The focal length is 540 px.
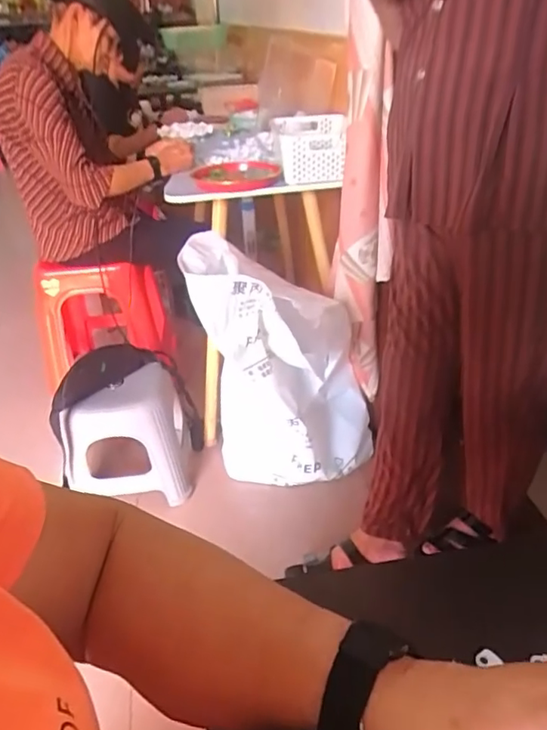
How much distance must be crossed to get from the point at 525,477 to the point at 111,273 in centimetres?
116.7

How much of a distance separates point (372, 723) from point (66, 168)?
132.2 centimetres

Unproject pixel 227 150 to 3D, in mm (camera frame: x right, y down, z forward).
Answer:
(-139, -650, 1644)

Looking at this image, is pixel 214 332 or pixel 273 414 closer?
pixel 214 332

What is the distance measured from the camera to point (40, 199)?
1.41 meters

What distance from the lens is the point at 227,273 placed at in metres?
1.19

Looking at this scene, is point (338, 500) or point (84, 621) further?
point (338, 500)

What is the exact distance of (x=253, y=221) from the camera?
2.58 meters

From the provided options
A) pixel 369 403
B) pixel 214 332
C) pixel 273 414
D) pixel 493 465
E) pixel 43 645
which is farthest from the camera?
pixel 369 403

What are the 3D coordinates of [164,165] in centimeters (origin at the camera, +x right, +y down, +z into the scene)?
(-29.2, -53.4, 144.9)

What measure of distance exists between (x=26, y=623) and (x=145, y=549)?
0.09 metres

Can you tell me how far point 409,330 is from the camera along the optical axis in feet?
3.56

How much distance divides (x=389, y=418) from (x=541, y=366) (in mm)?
319

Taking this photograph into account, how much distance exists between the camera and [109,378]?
1294 mm

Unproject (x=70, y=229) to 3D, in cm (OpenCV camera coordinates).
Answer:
(-54.4, -36.4, 145.5)

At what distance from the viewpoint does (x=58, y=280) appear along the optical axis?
5.106ft

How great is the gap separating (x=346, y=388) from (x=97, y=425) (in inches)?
26.55

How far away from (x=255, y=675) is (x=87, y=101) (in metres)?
1.39

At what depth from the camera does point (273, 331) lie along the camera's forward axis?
1328mm

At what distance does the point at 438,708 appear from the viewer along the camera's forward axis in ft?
0.70

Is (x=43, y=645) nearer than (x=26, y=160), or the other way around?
(x=43, y=645)

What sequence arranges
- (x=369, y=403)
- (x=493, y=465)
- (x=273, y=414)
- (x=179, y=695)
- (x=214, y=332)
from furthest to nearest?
(x=369, y=403), (x=273, y=414), (x=214, y=332), (x=493, y=465), (x=179, y=695)

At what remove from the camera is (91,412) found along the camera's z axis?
4.136ft
